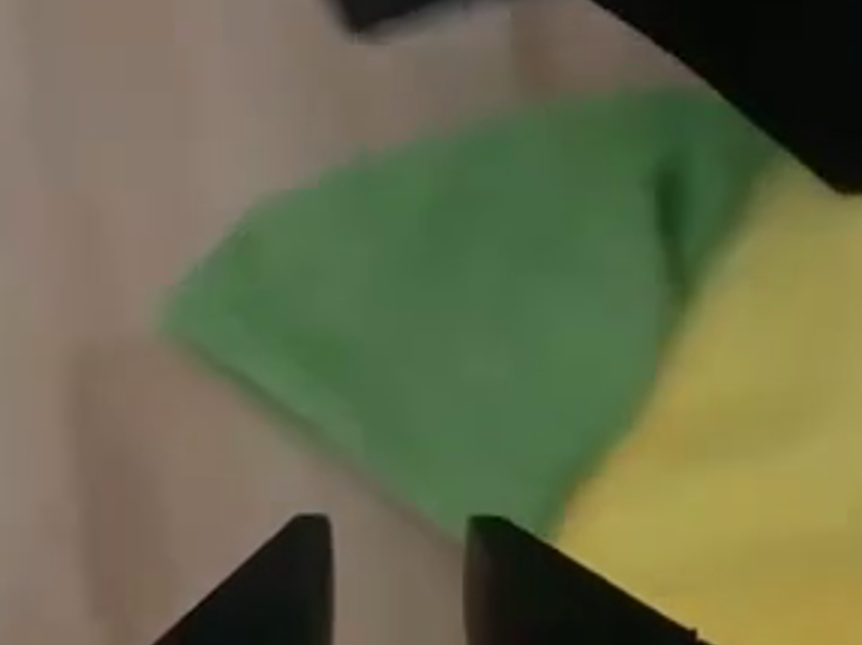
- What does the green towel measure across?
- Approximately 3.3 inches.
